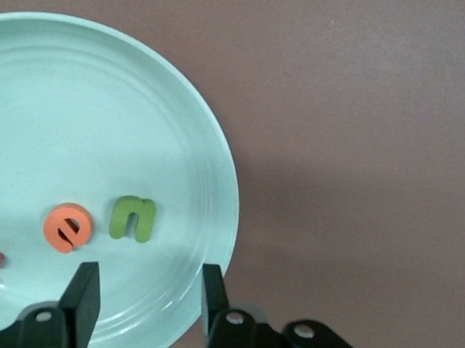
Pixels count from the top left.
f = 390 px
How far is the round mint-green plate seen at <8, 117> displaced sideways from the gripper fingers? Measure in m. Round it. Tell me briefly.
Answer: Roughly 0.08 metres to the left.
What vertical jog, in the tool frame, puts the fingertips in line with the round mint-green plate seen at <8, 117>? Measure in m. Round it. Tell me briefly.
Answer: Move 0.07 metres up.
